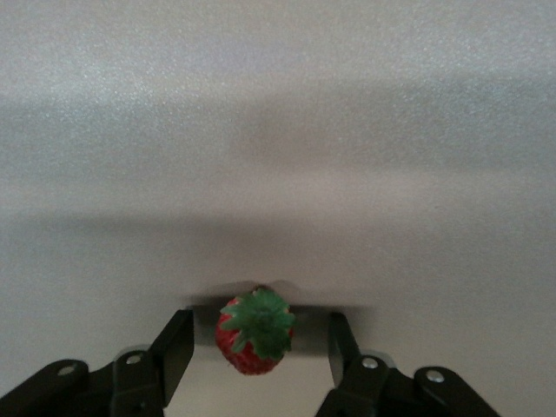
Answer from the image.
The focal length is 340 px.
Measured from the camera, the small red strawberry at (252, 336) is 12.6 cm away.
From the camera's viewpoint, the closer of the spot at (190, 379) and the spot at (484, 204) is the spot at (484, 204).
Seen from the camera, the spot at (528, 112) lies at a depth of 11.7 cm.
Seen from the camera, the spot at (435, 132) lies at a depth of 12.1 cm.
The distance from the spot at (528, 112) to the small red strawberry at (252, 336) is 12.7 cm.
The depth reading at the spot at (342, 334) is 13.5 cm.
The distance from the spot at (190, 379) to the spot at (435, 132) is 15.4 cm.
